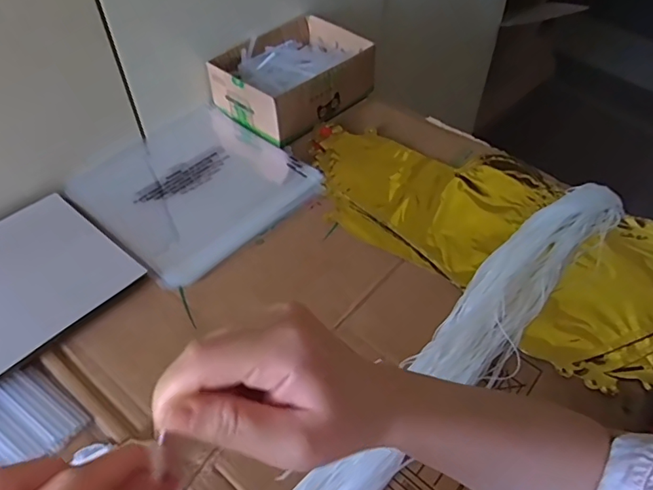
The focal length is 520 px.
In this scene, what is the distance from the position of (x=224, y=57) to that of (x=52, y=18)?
193 mm

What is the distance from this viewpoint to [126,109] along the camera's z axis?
24.81 inches

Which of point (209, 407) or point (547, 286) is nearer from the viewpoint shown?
point (209, 407)

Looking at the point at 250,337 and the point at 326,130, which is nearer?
the point at 250,337

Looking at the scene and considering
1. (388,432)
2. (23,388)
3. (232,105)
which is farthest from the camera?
(232,105)

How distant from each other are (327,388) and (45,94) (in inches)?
21.77

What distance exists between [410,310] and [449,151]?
287 mm

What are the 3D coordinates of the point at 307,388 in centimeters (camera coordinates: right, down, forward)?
(-0.7, 5.7, 20.6)

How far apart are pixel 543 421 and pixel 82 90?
1.925ft

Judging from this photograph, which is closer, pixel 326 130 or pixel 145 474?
pixel 145 474

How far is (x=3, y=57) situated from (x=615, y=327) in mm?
690

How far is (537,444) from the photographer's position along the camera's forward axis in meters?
0.310

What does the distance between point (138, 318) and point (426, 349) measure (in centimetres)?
26.3

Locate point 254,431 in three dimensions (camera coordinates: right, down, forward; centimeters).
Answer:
(-2.7, 7.1, 20.0)

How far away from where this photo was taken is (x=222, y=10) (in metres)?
0.850

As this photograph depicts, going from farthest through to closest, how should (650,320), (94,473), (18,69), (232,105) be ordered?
1. (232,105)
2. (18,69)
3. (650,320)
4. (94,473)

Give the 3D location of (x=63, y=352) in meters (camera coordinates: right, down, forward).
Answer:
(-0.228, 0.094, 0.463)

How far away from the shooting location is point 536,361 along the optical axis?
45.8cm

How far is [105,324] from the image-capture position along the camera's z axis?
18.98 inches

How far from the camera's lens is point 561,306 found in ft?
1.674

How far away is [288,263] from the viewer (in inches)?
20.47

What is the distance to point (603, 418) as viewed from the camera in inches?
16.96

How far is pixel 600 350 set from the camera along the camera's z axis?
469 millimetres
